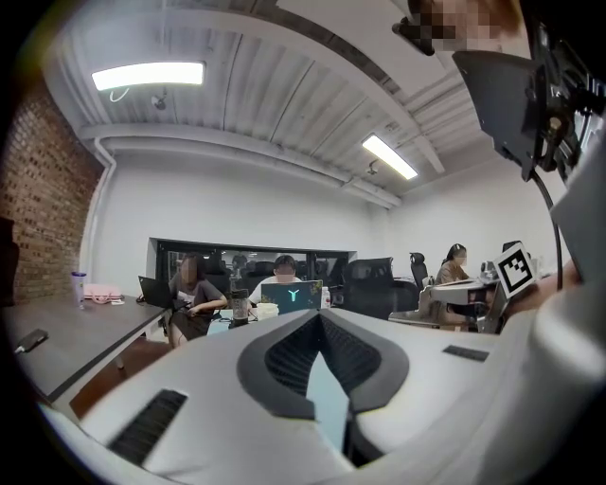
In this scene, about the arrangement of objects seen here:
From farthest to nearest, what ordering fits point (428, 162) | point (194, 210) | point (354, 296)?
point (428, 162)
point (194, 210)
point (354, 296)

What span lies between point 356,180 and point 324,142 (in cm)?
77.5

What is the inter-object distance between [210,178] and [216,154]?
452mm

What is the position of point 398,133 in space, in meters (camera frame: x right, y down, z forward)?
(1.359, -1.601, 1.594)

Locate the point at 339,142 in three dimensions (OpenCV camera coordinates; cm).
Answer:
(51.6, -153.2, 193.1)

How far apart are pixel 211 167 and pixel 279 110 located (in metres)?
1.255

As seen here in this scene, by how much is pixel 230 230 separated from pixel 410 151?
3.125 metres

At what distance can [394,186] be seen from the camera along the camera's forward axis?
2.821m

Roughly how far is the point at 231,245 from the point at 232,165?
124.4 cm

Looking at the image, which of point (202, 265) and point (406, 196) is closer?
point (202, 265)

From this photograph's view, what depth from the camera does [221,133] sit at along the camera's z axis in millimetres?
1278

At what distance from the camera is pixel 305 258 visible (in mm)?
2530

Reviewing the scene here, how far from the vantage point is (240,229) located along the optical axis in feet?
6.310

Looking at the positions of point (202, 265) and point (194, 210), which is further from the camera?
point (194, 210)

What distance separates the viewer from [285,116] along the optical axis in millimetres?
1487

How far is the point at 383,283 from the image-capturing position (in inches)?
27.53

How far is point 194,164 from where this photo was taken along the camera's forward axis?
1.637 m

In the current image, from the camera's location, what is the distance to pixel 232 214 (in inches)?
73.91

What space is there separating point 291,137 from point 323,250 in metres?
1.928

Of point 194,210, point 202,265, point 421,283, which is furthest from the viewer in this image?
point 194,210

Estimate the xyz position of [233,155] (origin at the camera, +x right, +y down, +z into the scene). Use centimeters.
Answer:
(-90.3, -106.3, 151.1)

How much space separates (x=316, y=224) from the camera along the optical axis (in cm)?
253.0

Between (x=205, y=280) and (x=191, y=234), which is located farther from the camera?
(x=191, y=234)
